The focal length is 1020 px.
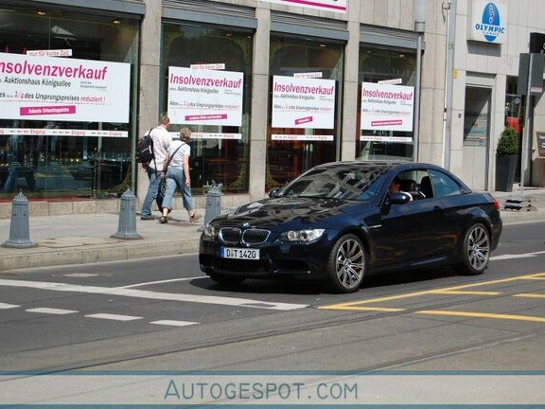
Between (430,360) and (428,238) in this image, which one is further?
(428,238)

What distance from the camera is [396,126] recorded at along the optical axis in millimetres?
27788

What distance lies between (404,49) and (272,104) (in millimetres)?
5473

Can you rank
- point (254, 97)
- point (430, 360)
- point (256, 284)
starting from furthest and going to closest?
point (254, 97) → point (256, 284) → point (430, 360)

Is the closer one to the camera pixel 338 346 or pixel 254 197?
pixel 338 346

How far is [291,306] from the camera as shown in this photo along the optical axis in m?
10.7

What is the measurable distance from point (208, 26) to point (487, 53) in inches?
444

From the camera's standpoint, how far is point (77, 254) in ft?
48.7

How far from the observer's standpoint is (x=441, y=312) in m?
10.3

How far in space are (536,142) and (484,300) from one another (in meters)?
23.2

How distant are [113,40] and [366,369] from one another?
14.7 metres

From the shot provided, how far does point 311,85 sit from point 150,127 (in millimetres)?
5164

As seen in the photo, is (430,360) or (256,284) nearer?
(430,360)

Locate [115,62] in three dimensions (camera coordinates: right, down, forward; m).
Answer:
(-3.24, -2.93, 21.04)

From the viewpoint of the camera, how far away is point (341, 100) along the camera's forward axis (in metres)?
26.1

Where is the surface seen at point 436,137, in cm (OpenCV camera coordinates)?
(471, -191, 2911)

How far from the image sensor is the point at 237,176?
2374cm

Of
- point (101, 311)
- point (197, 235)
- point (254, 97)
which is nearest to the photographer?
point (101, 311)

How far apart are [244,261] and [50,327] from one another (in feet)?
8.55

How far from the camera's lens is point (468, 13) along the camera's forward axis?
97.6 ft

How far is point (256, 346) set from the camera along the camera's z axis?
8556 millimetres

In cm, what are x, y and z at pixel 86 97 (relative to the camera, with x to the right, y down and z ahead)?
(-372, -213, 2037)

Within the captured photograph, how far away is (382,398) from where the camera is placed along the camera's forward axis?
22.3ft
